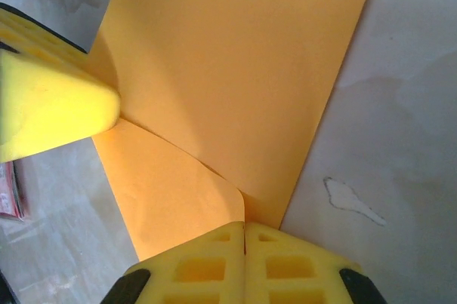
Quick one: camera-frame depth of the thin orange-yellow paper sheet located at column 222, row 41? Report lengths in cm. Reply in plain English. The camera is 9.4 centimeters from the thin orange-yellow paper sheet located at column 222, row 41.
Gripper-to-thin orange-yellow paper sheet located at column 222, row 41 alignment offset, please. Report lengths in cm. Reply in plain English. You'd go 0.7 centimeters left and 5.5 centimeters up.
